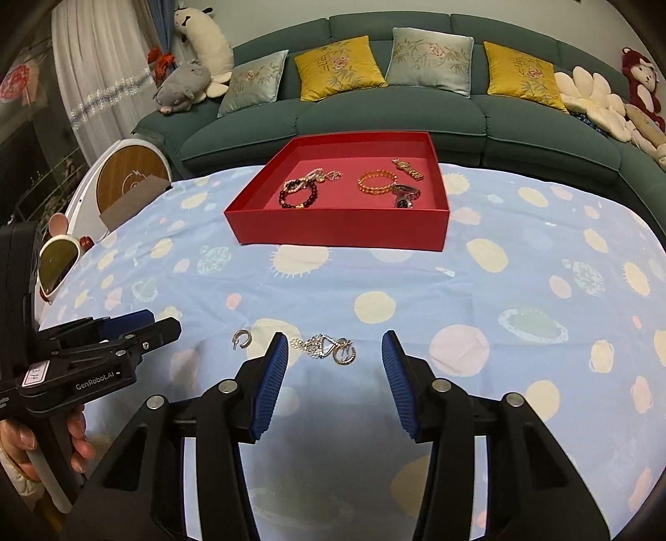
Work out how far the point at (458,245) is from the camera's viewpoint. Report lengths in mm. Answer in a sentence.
The distance from the camera to the point at (458,245) is 242 millimeters.
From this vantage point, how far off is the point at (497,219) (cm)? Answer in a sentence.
From the viewpoint of this photo, the point at (497,219) is 26.0 centimeters away.
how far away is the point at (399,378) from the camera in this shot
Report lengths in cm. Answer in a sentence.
From the viewpoint of this photo, the point at (399,378) is 9.0 centimeters away.
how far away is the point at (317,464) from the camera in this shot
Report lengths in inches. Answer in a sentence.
The point at (317,464) sits 5.2 inches from the camera.
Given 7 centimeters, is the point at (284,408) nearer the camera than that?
No
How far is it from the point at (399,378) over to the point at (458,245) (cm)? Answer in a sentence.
The real-world distance between the point at (399,378) and the point at (458,245) is approximately 19.7 centimeters.
